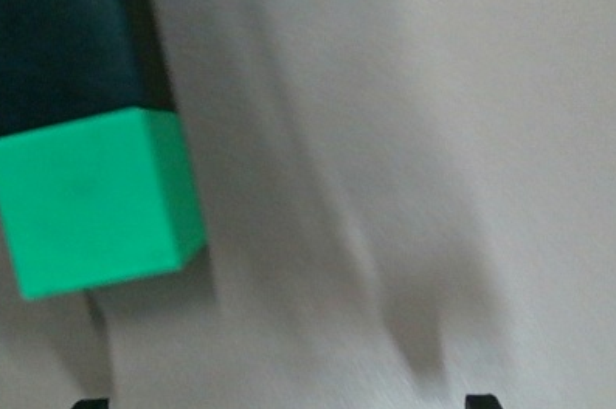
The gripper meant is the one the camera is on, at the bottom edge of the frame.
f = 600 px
To center the gripper on the green cube at x=93, y=203, go left or right?
Left
Please report the up or down distance, in the wrist camera image, between the gripper's pointing line and the black cube at x=62, y=31. Roughly is fine.
Up 4 inches
Which one, up or down in the camera frame, makes the tool point straight at the green cube at x=93, y=203?
Up
Determine if the black cube at x=62, y=31 is positioned left of the end effector.
Yes
